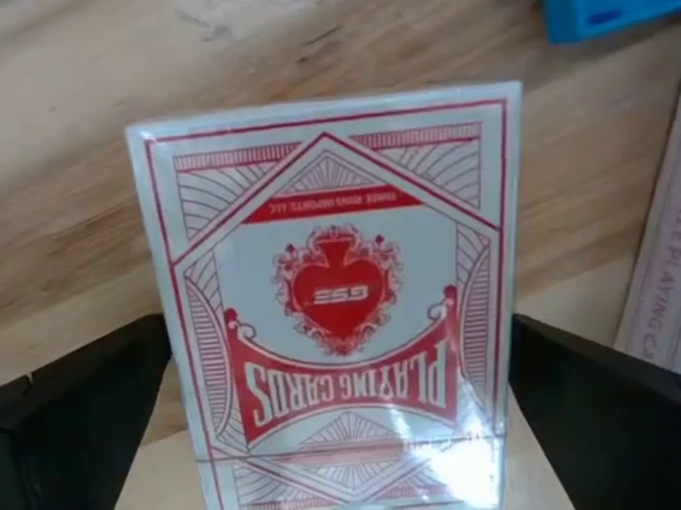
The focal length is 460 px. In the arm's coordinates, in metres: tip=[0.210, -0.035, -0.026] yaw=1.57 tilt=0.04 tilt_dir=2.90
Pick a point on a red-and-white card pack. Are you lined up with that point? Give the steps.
Red-and-white card pack: at (328, 305)
Where the gripper would land: (337, 339)
Gap right in the picture ≈ -0.004 m
Gap up in the picture ≈ 0.019 m
Picture right, in the arm's axes = (cos(yaw), sin(yaw)) = (cos(1.57), sin(1.57)) = (0.001, 1.000)
Picture up, in the arm's axes = (-sin(yaw), cos(yaw)) = (-1.000, 0.001)
Move = gap right * picture right + gap up * picture up = -0.004 * (0.001, 1.000) + 0.019 * (-1.000, 0.001) = (-0.019, -0.004) m
Goal = tip + move = (0.210, -0.035) + (-0.019, -0.004) = (0.191, -0.039) m
Length of the move = sqrt((-0.019)^2 + (-0.004)^2) = 0.019 m
Lined up (within 0.02 m)? 0.019 < 0.02, so yes
